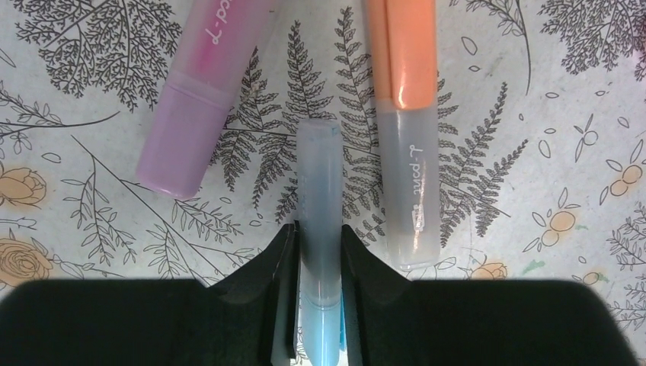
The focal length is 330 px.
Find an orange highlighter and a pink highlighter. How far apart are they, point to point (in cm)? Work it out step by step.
Orange highlighter: pixel (400, 18), depth ≈ 10.9 cm
Pink highlighter: pixel (225, 27), depth ≈ 10.6 cm
Gap across the image ≈ 5.8 cm
Depth gap = 10.9 − 10.6 = 0.3 cm
Distance = √(gap across the image² + depth gap²) = √(5.8² + 0.3²) = 5.8 cm
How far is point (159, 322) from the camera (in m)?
0.031
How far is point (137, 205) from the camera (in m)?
0.143
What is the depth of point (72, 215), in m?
0.142
